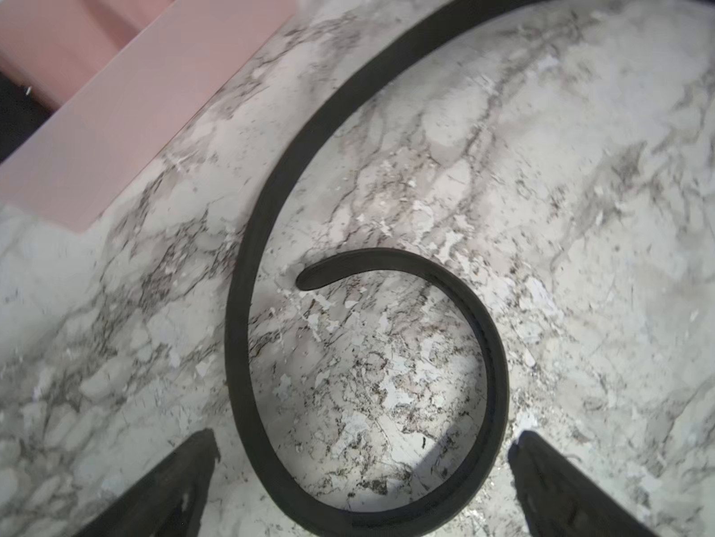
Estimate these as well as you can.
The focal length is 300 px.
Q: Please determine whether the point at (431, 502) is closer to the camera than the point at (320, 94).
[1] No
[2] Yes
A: [2] Yes
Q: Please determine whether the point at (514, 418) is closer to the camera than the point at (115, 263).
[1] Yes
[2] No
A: [1] Yes
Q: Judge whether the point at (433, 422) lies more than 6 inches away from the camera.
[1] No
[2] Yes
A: [2] Yes
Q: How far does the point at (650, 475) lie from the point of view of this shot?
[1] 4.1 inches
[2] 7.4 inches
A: [2] 7.4 inches
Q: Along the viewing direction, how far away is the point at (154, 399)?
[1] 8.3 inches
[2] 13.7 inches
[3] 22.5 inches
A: [1] 8.3 inches
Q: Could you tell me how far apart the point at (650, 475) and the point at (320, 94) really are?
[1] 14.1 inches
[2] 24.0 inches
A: [1] 14.1 inches
